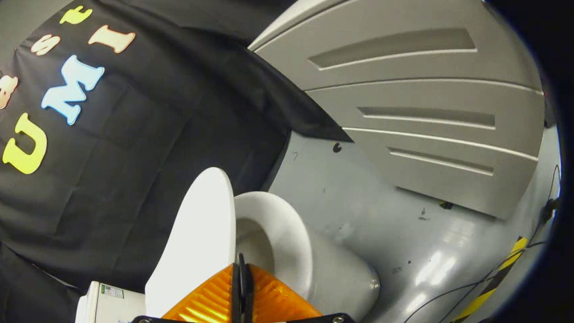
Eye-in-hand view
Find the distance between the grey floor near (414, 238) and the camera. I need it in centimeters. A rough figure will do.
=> Somewhere near 50 cm.
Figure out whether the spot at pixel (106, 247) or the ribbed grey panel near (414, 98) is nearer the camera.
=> The ribbed grey panel near (414, 98) is the nearer one.
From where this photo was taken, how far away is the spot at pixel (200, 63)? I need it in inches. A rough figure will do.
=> 40 in or so.
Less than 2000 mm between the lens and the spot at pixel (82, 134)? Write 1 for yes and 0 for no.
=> 1
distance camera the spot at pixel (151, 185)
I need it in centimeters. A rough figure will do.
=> The spot at pixel (151, 185) sits about 90 cm away.
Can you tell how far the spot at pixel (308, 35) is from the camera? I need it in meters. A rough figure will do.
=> The camera is 0.22 m from the spot at pixel (308, 35).
